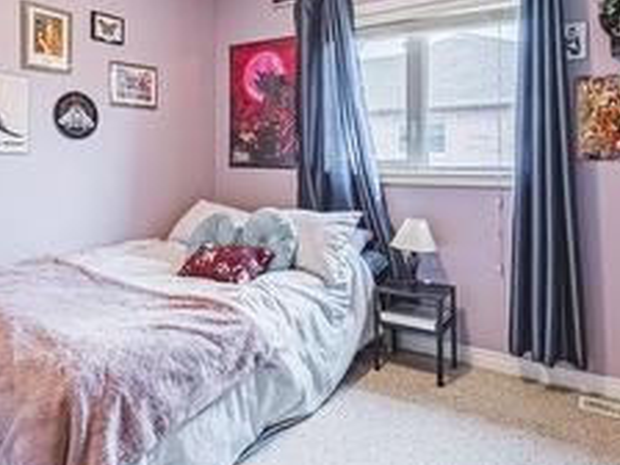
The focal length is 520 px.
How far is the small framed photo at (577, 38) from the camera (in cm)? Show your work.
Edges: (575, 20), (575, 60)
True size ≈ 19.8 cm
Size in the image = 60 − 20 = 40 px
Distance = focal length × true size / size in the image = 520 × 19.8 / 40 = 257.4 cm
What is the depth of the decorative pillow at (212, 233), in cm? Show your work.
Edges: (191, 234), (242, 227)
True size ≈ 29.4 cm
Size in the image = √((242 − 191)² + (234 − 227)²) = 51 px
Distance = focal length × true size / size in the image = 520 × 29.4 / 51 = 299.8 cm
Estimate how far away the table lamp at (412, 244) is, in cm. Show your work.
Edges: (395, 233), (421, 277)
True size ≈ 28.2 cm
Size in the image = √((421 − 395)² + (277 − 233)²) = 51 px
Distance = focal length × true size / size in the image = 520 × 28.2 / 51 = 287.5 cm
